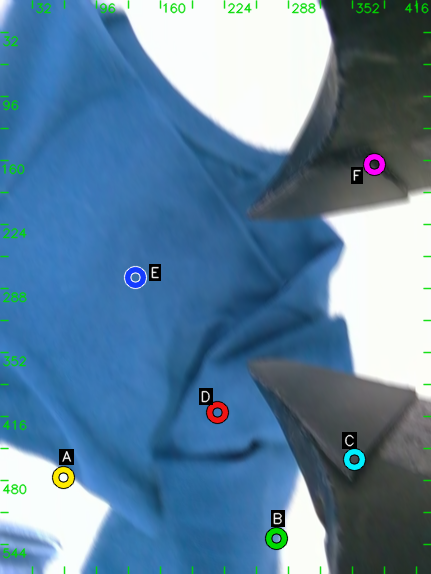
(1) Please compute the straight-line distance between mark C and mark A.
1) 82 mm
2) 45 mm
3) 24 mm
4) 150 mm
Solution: 4
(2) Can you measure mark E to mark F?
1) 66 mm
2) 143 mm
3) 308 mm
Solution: 2
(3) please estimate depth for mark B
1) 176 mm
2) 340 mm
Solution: 1
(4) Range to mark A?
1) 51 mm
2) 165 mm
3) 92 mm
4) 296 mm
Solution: 2
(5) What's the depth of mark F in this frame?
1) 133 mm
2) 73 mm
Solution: 2
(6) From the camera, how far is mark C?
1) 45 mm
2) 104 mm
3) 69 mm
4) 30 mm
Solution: 3
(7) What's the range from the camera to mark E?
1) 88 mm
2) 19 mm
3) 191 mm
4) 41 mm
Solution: 3
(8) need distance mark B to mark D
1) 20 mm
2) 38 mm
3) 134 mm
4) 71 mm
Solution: 4
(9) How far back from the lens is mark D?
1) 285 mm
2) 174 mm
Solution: 2
